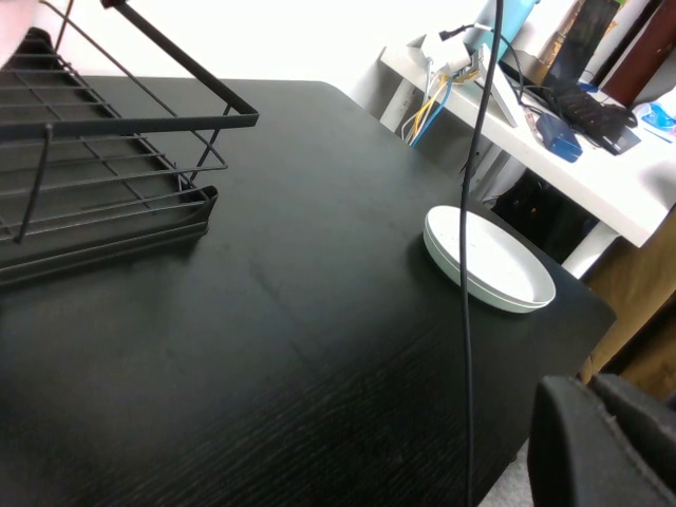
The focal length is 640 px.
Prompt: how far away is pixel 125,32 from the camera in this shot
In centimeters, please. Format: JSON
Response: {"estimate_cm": 78.4}

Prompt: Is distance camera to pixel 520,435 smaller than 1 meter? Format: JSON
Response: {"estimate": true}

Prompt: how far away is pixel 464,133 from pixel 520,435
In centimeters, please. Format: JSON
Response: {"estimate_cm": 113.6}

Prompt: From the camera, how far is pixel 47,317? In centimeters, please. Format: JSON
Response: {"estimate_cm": 45.3}

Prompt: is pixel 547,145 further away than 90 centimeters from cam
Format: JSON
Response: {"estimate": true}

